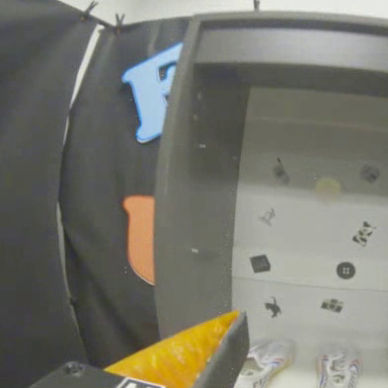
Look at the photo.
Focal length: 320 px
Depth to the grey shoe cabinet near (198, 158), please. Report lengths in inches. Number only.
18.5
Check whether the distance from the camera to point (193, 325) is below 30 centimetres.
No
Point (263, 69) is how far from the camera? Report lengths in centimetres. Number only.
41.6
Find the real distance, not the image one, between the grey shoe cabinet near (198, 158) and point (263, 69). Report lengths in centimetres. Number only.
17.5
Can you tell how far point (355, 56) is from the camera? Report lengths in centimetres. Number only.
32.1
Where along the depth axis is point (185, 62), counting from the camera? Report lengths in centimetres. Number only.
40.1
